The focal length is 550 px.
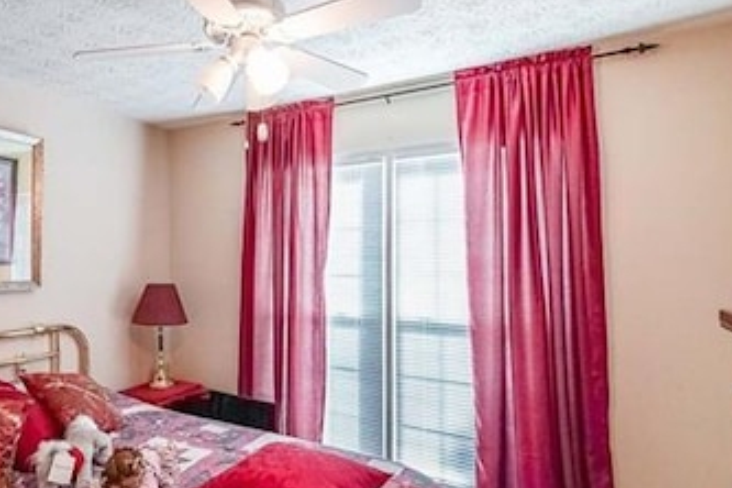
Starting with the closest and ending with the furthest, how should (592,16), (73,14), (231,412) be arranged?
(73,14) → (592,16) → (231,412)

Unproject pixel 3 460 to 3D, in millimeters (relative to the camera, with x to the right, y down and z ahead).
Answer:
(-1334, 803, 1757)

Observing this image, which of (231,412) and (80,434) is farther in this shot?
(231,412)

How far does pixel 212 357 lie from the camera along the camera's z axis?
361 centimetres

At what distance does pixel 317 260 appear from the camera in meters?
3.26

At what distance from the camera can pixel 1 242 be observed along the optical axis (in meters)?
2.49

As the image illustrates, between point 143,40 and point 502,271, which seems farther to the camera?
point 502,271

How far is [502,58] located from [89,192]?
7.86ft

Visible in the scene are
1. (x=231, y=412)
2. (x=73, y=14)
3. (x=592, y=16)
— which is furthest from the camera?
(x=231, y=412)

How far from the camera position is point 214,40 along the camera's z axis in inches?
69.4

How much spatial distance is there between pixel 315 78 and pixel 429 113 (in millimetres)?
1235

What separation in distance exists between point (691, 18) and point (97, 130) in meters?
2.99

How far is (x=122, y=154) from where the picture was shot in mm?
3354

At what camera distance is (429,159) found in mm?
3227

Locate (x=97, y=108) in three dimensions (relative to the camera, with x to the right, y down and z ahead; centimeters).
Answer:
(-169, -85, 315)

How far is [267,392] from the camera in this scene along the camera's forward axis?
3.36 meters

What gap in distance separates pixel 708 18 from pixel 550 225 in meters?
1.00

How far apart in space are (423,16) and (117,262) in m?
2.30

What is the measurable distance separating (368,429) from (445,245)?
1176 millimetres

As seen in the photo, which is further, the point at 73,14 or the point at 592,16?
the point at 592,16

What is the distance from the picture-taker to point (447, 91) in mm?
3150

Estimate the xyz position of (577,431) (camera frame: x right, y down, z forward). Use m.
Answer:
(0.90, 0.86, 2.78)

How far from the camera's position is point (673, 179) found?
9.06ft
